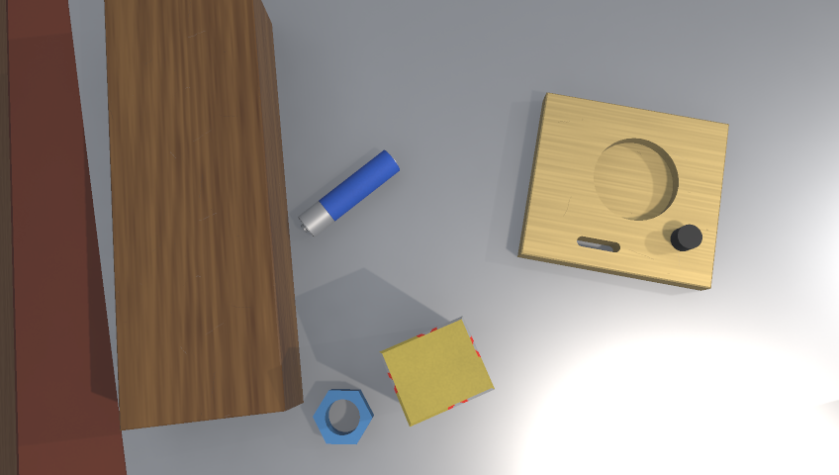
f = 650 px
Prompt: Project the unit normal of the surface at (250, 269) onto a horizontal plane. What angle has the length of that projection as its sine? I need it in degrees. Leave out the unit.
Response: 0

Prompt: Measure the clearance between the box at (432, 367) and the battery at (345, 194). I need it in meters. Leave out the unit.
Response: 0.05

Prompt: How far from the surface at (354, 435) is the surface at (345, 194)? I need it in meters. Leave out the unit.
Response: 0.09

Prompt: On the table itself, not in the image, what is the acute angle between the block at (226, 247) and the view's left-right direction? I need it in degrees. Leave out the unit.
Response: 83

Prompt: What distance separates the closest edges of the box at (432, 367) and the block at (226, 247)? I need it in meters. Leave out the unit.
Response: 0.03

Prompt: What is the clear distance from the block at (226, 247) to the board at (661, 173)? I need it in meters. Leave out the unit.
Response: 0.09

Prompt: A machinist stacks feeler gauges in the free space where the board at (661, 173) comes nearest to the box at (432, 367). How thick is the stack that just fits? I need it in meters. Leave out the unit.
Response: 0.04

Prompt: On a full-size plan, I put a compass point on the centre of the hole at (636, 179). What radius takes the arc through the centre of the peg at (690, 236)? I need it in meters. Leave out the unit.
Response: 0.03

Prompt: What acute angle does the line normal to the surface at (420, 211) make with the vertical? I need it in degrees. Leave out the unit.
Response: 0

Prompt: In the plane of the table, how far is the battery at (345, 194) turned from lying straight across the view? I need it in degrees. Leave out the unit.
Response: 39

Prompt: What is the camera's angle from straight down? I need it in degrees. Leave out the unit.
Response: 10

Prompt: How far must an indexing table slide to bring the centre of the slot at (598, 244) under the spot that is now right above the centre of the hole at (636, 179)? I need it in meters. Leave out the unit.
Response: 0.03

